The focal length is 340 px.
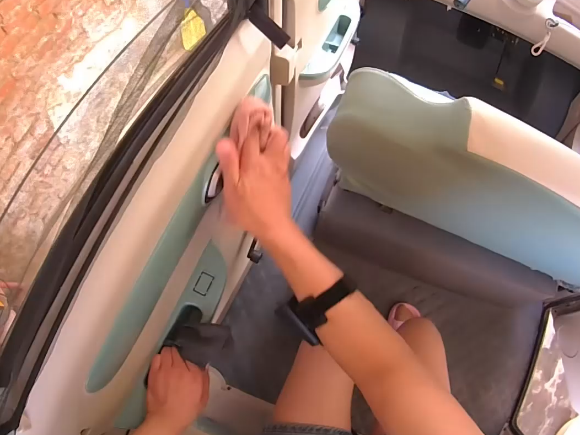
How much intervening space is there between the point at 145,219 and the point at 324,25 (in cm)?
56.2

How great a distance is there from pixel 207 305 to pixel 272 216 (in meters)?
0.191

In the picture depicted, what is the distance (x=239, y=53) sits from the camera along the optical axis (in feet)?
1.200

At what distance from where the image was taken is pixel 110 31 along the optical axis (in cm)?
113.6

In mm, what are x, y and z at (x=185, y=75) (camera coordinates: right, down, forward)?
(-111, -148, 326)

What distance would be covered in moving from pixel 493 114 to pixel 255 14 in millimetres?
298

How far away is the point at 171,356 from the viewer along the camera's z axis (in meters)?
0.437

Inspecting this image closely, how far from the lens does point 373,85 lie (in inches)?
14.43

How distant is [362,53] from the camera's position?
3.621 ft

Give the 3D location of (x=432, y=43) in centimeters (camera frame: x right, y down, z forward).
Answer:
(60.2, -68.9, 117.5)

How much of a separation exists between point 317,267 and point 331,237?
0.523m

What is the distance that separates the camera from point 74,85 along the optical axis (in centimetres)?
110.7

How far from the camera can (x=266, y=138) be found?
415 millimetres

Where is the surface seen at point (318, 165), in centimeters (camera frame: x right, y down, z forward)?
(9.6, -17.1, 111.9)

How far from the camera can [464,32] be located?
3.818ft

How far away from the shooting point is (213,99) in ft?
1.135

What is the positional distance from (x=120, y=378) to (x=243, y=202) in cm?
28.4

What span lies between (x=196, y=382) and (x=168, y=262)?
180 mm
